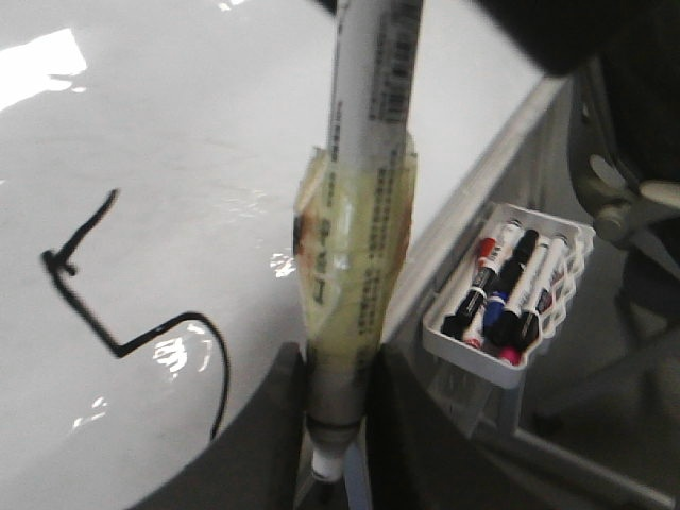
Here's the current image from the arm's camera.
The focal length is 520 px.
Measure the straight-line distance from the spot at pixel x=46, y=472 to the spot at pixel x=293, y=182. In centimetres, please. Answer in a sentence.
=> That's roughly 14.7cm.
Report the point-to-point distance between the spot at pixel x=177, y=47 and the spot at pixel x=115, y=341. In centimetres, please. Tell me briefly.
=> 13.1cm
Give me the depth of the spot at pixel x=3, y=119. In centimetres, please. Tell me briefly.
=> About 18.4cm from the camera.
